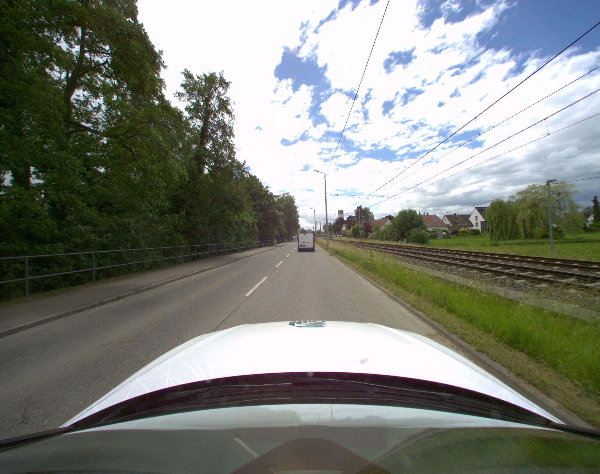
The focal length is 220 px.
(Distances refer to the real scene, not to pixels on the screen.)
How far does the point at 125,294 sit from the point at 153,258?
6385 mm

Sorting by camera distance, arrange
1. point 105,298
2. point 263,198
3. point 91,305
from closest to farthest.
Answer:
point 91,305, point 105,298, point 263,198

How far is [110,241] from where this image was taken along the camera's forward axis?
30.9 feet

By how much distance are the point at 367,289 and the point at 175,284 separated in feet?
22.3

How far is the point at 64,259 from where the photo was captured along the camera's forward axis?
7820 mm

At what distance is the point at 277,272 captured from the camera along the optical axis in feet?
32.4

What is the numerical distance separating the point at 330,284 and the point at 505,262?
29.9ft

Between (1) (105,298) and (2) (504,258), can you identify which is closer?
(1) (105,298)

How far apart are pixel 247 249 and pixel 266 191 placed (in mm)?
19340

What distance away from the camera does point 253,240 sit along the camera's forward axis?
33.4 meters

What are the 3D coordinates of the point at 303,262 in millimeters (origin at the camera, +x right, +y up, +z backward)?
(-60, -1607, -13567)

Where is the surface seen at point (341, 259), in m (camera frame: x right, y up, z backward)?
(2.44, -1.55, -14.65)

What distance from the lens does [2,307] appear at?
5549 millimetres

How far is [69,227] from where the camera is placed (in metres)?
8.67

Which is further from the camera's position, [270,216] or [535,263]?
[270,216]

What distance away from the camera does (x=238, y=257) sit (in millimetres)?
18912

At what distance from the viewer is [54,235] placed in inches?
312

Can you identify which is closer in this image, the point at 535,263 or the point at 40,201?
the point at 40,201

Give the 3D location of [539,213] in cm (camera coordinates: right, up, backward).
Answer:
(5011, 476, -4788)

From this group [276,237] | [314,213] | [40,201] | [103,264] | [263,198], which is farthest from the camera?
[276,237]

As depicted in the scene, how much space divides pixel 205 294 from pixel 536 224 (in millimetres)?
66470

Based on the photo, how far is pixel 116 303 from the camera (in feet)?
19.6

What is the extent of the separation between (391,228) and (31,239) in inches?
2163
